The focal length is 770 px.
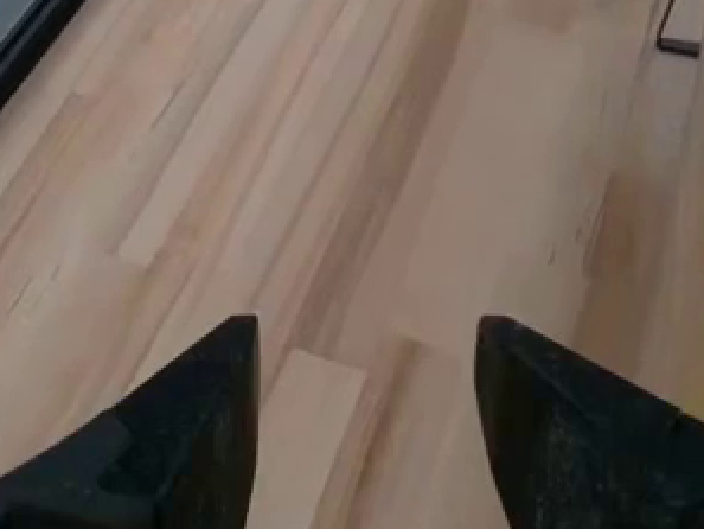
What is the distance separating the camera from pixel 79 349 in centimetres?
41.1

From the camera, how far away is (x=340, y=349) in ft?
1.33

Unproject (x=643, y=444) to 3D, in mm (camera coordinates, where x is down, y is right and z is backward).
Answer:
(16, 26, -71)

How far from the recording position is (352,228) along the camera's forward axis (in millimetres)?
440

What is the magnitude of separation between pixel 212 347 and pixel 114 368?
0.33 metres

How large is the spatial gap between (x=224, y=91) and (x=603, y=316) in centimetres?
27.2

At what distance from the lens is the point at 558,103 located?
1.568 feet

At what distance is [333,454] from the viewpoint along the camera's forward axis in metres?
0.38

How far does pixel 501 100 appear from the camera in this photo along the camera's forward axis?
18.96 inches

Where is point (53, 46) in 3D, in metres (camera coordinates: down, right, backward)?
(-0.155, -0.213, -0.528)

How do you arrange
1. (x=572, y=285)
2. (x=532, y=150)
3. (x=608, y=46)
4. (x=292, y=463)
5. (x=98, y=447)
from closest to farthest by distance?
(x=98, y=447), (x=292, y=463), (x=572, y=285), (x=532, y=150), (x=608, y=46)

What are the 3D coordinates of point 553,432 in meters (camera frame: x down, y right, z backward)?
(0.018, 0.021, -0.083)

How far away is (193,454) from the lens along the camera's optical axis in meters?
0.07

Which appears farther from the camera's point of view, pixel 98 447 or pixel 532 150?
pixel 532 150

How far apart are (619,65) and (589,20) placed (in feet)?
0.14

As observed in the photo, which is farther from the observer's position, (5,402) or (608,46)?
(608,46)

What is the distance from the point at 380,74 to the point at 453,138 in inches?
2.76

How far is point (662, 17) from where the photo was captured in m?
0.51

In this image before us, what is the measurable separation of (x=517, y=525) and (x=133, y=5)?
53.1cm

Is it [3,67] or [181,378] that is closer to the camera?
[181,378]

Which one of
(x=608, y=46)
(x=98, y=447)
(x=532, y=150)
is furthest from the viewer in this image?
(x=608, y=46)

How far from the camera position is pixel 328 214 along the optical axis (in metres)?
0.45

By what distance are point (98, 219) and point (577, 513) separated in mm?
414
